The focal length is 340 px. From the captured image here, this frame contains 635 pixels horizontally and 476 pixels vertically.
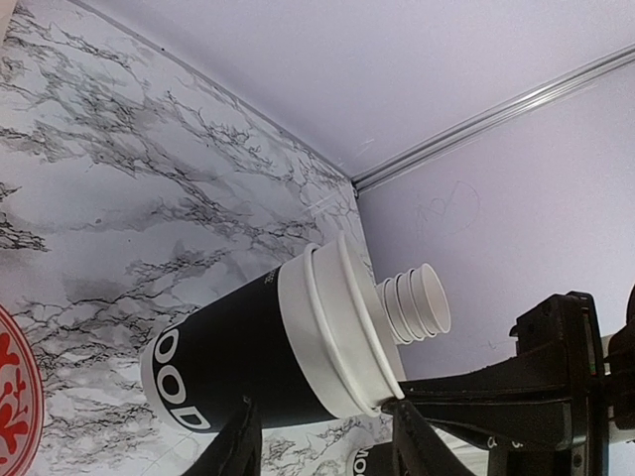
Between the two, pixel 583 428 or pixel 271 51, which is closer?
pixel 583 428

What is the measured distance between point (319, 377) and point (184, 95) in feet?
1.360

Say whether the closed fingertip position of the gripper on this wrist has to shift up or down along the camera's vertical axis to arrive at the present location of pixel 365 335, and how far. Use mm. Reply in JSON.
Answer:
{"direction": "up", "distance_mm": 21}

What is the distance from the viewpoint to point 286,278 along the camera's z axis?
0.447 feet

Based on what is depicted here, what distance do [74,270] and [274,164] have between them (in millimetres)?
356

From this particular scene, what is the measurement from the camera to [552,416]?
10.0 cm

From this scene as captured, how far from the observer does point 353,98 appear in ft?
1.911

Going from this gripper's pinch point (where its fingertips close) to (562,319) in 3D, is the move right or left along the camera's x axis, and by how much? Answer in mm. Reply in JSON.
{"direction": "right", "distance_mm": 107}

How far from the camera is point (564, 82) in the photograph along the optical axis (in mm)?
552

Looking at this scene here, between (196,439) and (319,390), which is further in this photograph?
(196,439)

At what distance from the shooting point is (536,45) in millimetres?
486

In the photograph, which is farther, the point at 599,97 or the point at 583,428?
the point at 599,97

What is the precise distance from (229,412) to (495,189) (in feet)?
2.176

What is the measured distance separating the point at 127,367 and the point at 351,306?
8.08 inches

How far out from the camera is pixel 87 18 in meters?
0.281

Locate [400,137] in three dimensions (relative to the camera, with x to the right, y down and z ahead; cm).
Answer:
(16.9, -23.7, 69.9)

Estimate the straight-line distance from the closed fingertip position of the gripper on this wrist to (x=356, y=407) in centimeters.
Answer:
3.6

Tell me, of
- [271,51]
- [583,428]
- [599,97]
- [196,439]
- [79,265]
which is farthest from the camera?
[599,97]

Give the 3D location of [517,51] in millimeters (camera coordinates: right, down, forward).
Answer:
(376, -377, 501)

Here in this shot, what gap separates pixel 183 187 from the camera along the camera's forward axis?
34.1cm

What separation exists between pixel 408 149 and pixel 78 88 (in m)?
0.662

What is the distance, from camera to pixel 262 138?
0.516 meters

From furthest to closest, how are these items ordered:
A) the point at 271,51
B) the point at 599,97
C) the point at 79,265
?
the point at 599,97, the point at 271,51, the point at 79,265

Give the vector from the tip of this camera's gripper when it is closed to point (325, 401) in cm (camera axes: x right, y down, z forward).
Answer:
(0.0, 0.9, 3.1)

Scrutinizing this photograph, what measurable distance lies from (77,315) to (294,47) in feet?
1.536

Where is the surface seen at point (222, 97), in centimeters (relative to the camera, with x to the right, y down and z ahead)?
(-15.4, -22.5, 46.4)

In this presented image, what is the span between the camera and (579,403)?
0.330 feet
